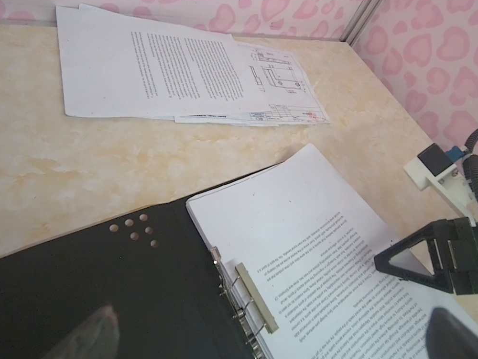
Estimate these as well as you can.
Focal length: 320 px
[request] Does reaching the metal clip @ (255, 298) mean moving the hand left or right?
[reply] left
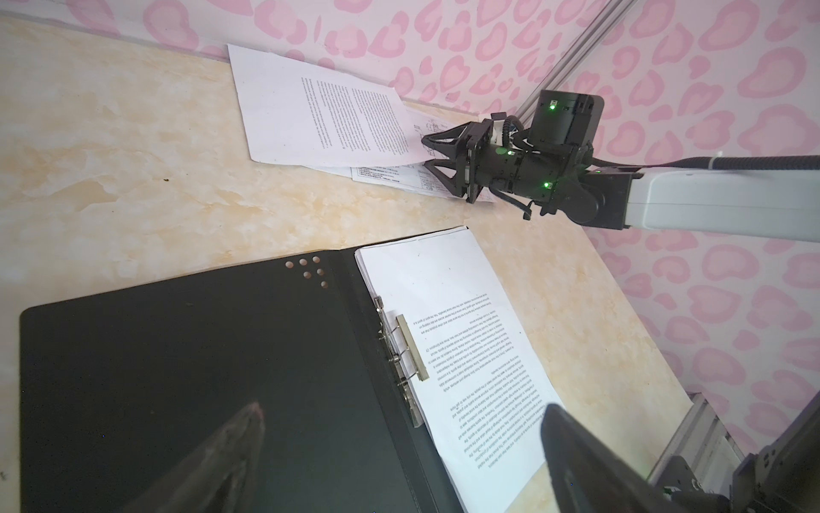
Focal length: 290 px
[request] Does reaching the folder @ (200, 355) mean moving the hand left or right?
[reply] left
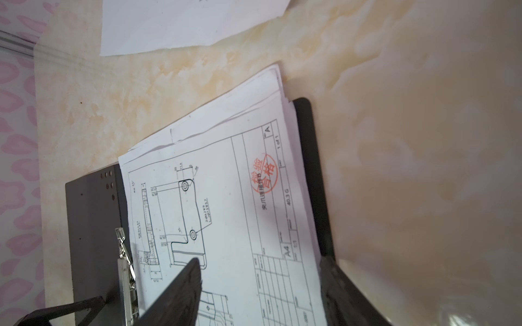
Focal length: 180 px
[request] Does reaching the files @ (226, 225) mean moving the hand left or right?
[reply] left
